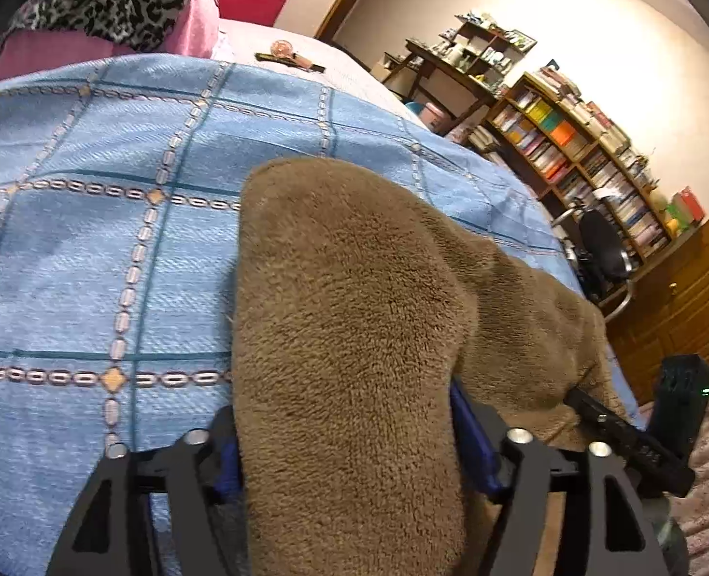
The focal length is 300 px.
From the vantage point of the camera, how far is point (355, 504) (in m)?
0.063

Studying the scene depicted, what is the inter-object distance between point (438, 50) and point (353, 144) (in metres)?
2.866

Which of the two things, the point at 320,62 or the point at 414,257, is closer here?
the point at 414,257

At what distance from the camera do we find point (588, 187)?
1428 millimetres

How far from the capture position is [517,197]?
539mm

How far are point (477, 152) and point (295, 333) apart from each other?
249.8cm

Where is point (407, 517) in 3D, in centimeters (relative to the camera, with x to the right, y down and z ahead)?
(1.5, 6.3, 6.3)

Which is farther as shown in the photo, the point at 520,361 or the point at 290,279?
the point at 520,361

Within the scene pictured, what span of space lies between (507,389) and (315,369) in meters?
0.112

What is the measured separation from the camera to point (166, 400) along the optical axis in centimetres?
11.9

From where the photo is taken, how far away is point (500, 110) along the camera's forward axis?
187.8 centimetres

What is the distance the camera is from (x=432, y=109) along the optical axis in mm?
2285

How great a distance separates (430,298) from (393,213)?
0.041 meters

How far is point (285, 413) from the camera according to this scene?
74mm

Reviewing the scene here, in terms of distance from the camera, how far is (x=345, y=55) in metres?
1.668

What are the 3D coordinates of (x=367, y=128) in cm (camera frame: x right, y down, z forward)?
(1.7, -20.8, 34.7)

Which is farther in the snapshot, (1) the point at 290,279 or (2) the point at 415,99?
(2) the point at 415,99

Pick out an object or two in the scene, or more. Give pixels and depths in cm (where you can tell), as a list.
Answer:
- bookshelf (592, 164): 137.8 cm
- bed cover (95, 232)
- pants (351, 319): 9.1 cm
